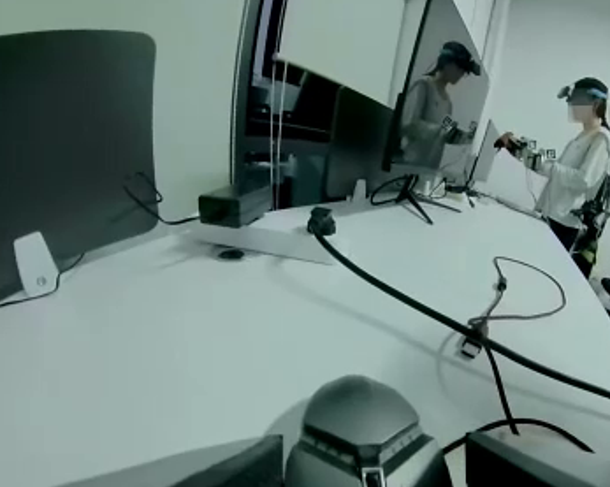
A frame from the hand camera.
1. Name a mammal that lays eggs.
The echidna is a mammal that lays eggs.
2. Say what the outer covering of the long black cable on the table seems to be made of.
Rubber or plastic
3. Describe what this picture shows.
A white table holds black cables, a dark box and dark screens, while a person in a light top with a headset on their forehead stands at the far right holding a device.
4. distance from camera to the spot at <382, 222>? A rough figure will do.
Roughly 21 inches.
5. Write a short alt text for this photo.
A white table with cables and screens, with a person wearing a headset standing at the far end.
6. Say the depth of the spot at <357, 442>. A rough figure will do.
Roughly 3 inches.
